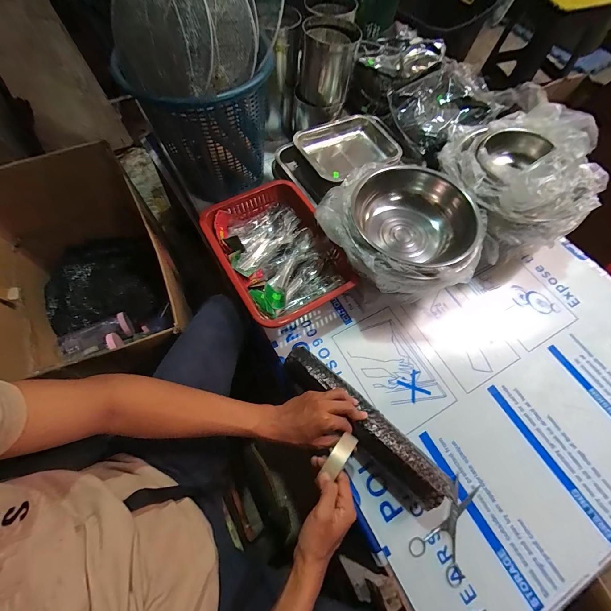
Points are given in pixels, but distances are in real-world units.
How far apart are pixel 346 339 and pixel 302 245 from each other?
0.244m

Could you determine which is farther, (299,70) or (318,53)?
(299,70)

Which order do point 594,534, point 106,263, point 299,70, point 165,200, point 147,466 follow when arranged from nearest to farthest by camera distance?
point 147,466, point 594,534, point 299,70, point 106,263, point 165,200

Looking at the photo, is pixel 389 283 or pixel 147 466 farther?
pixel 389 283

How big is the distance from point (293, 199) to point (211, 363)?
44.6 cm

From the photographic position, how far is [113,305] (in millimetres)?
1095

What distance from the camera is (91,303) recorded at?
1.075 meters

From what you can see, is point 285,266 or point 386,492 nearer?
point 386,492

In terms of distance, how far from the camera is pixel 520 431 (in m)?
0.598

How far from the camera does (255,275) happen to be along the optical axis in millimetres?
694

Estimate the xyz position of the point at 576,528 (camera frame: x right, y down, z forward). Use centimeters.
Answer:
(47.7, 39.2, 52.5)

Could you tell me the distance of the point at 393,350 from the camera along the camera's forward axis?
2.165 ft

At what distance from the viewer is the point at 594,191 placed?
24.87 inches

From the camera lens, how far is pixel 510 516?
53.6 centimetres

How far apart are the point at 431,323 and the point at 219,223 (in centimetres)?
55.6

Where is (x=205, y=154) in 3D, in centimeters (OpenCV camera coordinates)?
(-27.5, -41.5, 82.4)

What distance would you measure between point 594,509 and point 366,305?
0.545m

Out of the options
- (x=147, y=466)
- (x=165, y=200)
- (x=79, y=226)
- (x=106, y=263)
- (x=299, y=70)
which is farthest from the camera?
(x=165, y=200)

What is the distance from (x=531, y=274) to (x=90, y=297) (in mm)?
1381

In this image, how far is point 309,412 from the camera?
1.599ft

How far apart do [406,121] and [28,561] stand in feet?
3.363

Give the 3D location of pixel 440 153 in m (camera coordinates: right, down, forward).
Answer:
(0.326, -0.367, 0.723)

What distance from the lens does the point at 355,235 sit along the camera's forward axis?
0.600 metres
